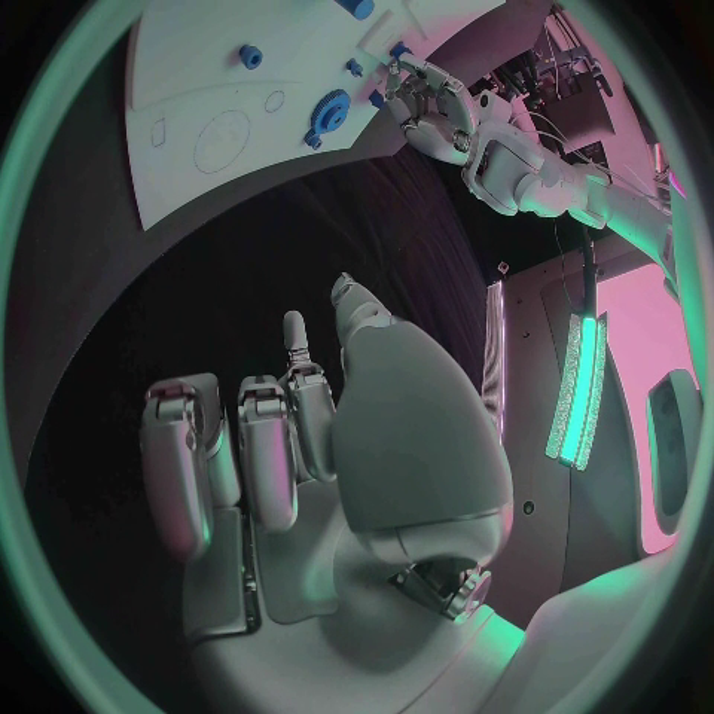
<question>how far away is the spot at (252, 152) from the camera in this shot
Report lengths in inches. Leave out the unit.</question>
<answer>6.8</answer>
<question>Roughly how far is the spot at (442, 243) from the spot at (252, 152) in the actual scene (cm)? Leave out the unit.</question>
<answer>178.4</answer>
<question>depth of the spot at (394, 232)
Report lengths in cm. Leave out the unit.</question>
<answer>104.1</answer>
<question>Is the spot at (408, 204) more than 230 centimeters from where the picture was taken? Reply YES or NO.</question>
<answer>NO.</answer>
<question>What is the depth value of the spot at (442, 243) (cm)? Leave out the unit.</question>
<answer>157.1</answer>
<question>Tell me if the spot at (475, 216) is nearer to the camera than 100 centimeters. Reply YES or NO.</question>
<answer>NO.</answer>
